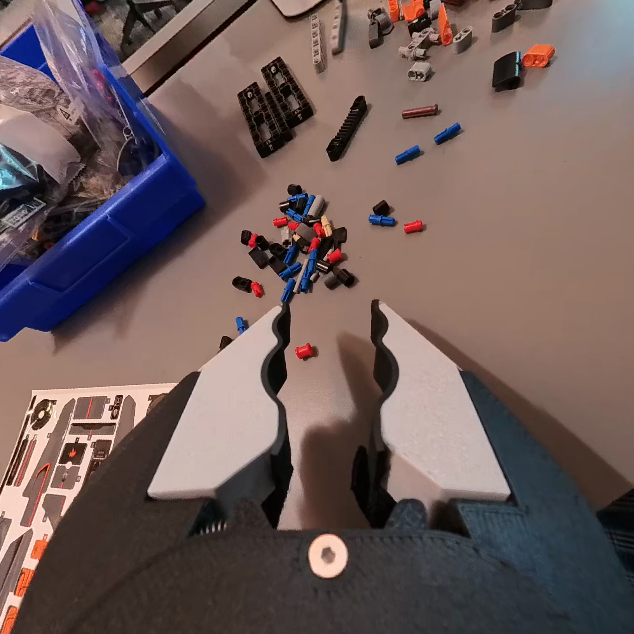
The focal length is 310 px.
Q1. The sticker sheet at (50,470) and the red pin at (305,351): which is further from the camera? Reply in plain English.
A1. The sticker sheet is further.

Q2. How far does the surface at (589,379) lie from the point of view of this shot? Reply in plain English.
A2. I'd say 12.1 cm.

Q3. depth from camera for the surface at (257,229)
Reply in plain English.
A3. 24.3 cm.

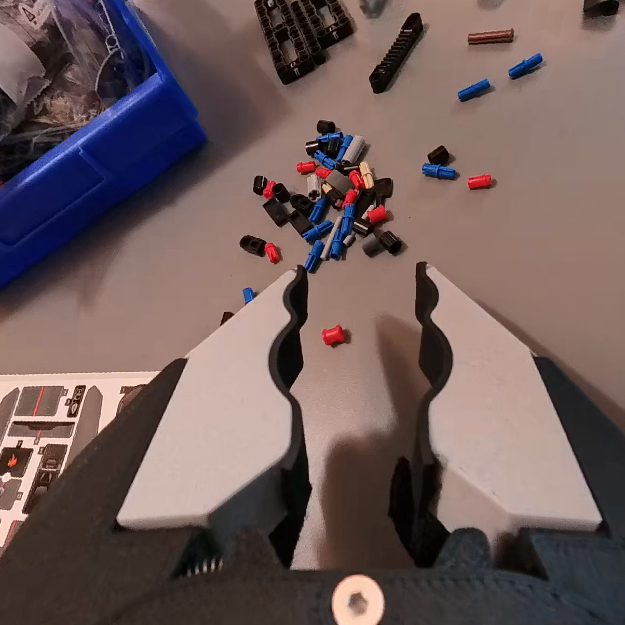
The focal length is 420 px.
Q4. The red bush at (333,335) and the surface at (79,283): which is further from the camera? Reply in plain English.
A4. The surface at (79,283) is further.

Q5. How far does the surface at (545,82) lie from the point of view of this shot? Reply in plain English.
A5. I'd say 19.1 cm.

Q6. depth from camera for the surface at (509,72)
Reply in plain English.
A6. 19.8 cm.

